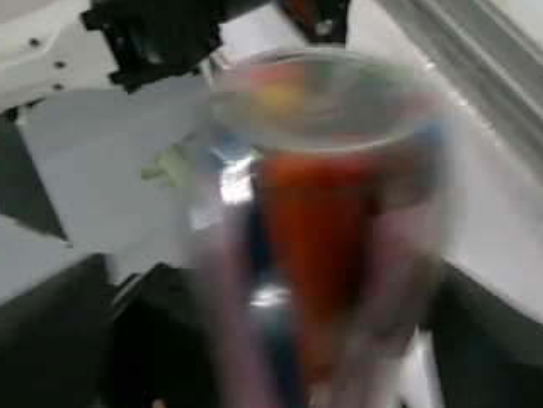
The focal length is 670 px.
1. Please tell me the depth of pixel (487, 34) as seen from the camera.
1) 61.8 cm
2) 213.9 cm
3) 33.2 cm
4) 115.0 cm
3) 33.2 cm
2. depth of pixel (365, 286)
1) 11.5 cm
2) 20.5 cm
1) 11.5 cm
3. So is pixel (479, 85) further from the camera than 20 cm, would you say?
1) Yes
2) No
1) Yes
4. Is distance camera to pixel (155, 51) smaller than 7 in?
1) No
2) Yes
1) No
